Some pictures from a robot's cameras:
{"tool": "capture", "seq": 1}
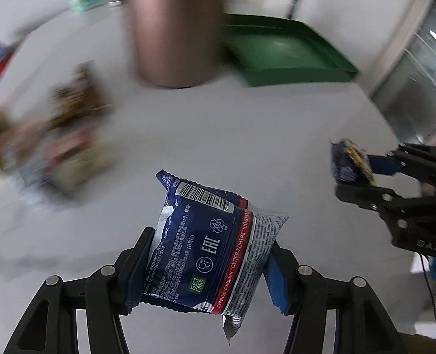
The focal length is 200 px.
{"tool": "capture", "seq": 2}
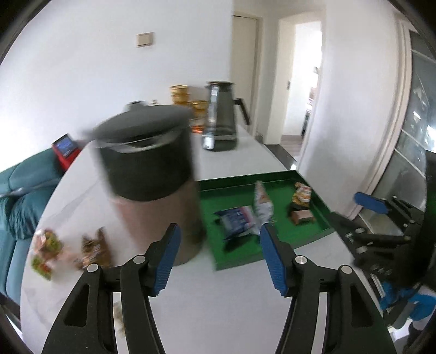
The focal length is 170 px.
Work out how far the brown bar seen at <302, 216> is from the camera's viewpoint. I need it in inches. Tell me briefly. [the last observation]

Close to 13.6 in.

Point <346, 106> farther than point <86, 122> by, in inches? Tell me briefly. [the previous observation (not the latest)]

Approximately 3.3 in.

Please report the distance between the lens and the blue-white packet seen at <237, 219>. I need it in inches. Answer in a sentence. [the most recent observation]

The blue-white packet seen at <237, 219> sits about 12.4 in away.

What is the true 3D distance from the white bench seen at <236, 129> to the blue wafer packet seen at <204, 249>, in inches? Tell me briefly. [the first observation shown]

6.6 in

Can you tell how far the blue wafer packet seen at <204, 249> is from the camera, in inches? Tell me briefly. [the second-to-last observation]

Looks like 3.4 in.

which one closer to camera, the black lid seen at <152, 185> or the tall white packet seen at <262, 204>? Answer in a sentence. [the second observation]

The black lid is closest.

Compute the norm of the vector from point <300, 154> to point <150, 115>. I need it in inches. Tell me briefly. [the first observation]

~7.3 in

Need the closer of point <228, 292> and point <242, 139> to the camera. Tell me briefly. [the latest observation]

Point <228, 292>, by the look of it.

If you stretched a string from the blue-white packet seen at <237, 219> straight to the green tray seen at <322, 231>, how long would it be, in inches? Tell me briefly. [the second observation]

Looks like 7.4 in.

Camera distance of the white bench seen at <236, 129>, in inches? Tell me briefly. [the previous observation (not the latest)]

Around 8.9 in.

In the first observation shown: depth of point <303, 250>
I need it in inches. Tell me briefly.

About 7.1 in.

